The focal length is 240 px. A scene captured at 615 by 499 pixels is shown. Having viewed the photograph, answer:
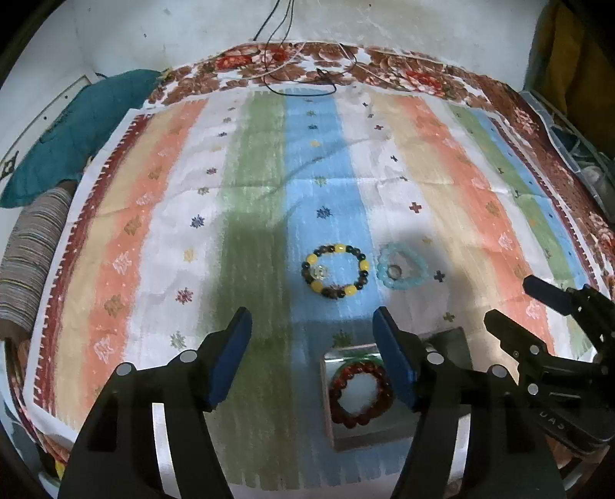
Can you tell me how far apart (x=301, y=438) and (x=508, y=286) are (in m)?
0.36

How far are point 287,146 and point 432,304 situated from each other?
0.36m

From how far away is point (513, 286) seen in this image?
0.27 m

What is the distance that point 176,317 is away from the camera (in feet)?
0.80

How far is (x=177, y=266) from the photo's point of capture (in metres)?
0.28

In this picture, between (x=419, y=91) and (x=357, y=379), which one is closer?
(x=357, y=379)

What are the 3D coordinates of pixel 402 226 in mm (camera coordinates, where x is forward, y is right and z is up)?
(320, 130, 38)

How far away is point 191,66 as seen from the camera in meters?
0.60

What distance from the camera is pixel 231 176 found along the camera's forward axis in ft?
1.19

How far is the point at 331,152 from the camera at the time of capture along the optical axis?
39.5cm

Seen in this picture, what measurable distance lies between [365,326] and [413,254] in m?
0.12

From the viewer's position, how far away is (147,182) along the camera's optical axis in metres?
0.36

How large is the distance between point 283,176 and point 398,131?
0.939ft

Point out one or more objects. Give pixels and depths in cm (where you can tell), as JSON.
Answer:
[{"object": "yellow-and-dark bead bracelet", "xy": [334, 272]}, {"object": "striped cloth", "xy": [268, 192], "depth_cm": 34.6}, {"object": "floral blanket", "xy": [384, 65], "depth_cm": 60.9}, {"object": "light blue bracelet", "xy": [402, 270]}, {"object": "plastic bin", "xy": [575, 152]}, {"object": "striped roll", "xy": [30, 268]}]

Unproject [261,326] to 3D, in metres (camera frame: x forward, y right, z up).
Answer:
(0.246, -0.054, -0.080)

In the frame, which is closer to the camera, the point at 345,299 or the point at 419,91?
the point at 345,299

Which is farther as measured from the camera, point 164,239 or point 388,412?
point 164,239

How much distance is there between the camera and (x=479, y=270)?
288mm
